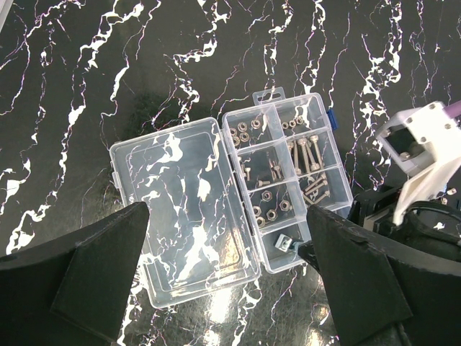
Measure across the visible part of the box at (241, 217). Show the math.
True size ≈ 21.1 cm
Edge pixels: (211, 118), (259, 274)
Apparent size = √((259 - 211)² + (274 - 118)²) = 163 px
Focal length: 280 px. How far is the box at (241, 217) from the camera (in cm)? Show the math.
Distance from the camera = focal length · true size / apparent size = 280 · 21.1 / 163 = 36.2 cm
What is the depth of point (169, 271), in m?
0.342
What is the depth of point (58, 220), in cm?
32.7
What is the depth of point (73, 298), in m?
0.080
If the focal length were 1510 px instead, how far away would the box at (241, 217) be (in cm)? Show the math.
Distance from the camera = focal length · true size / apparent size = 1510 · 21.1 / 163 = 195.5 cm
